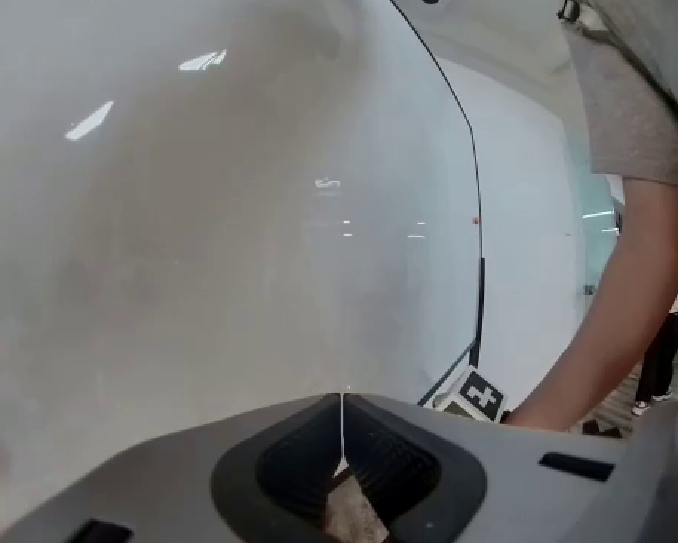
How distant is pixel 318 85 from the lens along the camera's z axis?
0.686 ft

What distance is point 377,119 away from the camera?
0.294 m

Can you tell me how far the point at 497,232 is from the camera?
1071mm

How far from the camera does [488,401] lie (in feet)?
0.716

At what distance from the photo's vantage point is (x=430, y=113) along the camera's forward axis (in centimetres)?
45.5

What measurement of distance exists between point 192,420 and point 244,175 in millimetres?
188

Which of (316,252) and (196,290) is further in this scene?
(316,252)

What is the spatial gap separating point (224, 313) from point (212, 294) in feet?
0.056

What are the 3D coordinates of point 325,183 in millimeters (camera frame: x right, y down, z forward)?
(-14, -92, 226)

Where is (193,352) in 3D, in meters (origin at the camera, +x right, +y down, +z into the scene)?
(-0.102, 0.055, 0.136)

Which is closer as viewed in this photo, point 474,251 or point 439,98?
point 439,98

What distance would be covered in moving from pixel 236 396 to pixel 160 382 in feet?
0.197

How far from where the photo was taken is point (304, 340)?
0.208 meters

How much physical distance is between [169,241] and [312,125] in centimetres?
17.2

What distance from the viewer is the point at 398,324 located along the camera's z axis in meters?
0.335

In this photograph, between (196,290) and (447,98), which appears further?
(447,98)

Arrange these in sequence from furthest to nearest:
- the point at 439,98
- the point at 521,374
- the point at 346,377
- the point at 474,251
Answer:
the point at 521,374, the point at 474,251, the point at 439,98, the point at 346,377

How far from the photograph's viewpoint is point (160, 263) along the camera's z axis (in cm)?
12.2

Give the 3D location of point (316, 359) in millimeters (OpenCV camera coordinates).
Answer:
(-23, 90, 218)

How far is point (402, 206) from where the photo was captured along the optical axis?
13.56 inches

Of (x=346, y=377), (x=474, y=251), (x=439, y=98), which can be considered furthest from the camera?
(x=474, y=251)

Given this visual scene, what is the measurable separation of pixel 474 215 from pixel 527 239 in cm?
71.1

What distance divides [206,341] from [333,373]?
14.1cm
